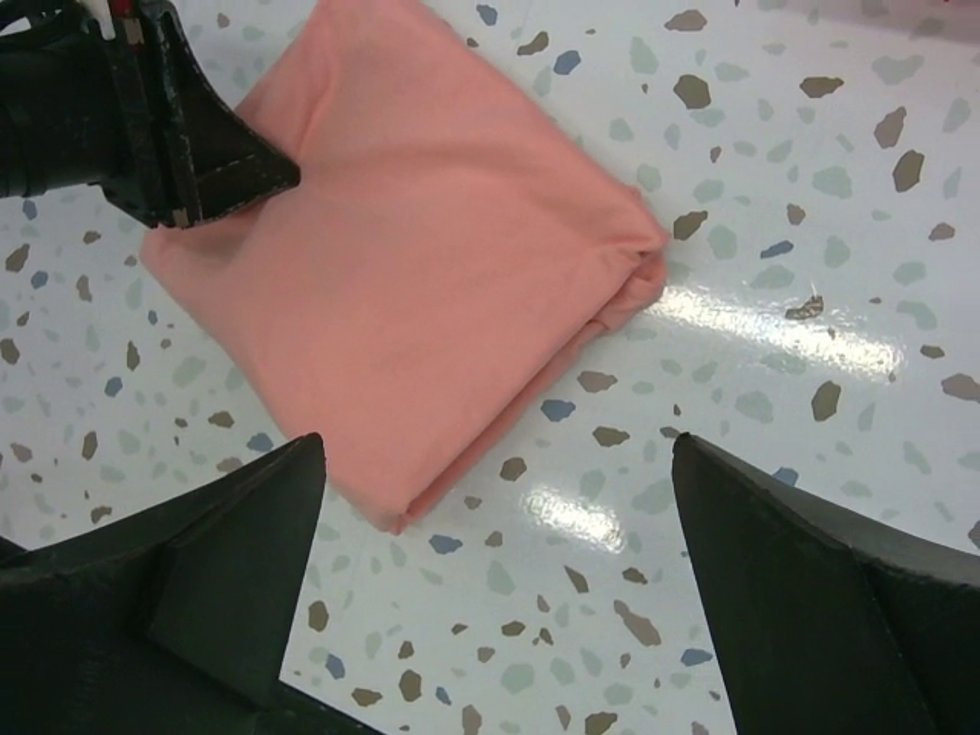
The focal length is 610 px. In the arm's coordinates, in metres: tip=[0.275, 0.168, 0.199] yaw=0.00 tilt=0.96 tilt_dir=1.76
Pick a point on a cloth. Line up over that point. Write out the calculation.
Cloth: at (400, 302)
Going straight down, the gripper lands at: (587, 428)
Error right in the image ≈ -0.100 m
Error up in the image ≈ 0.068 m
Image right, in the arm's axes = (cos(yaw), sin(yaw)) = (cos(0.00), sin(0.00)) = (1.000, 0.000)
Image up, in the arm's axes = (-sin(yaw), cos(yaw)) = (0.000, 1.000)
Move = error right × image right + error up × image up = -0.100 × (1.000, 0.000) + 0.068 × (0.000, 1.000) = (-0.100, 0.068) m
Goal = tip + move = (0.275, 0.168) + (-0.100, 0.068) = (0.175, 0.236) m
Length of the move = √((-0.100)² + 0.068²) = 0.121 m
Lined up before moving (within 0.02 m)? 0.121 ≥ 0.02, so no
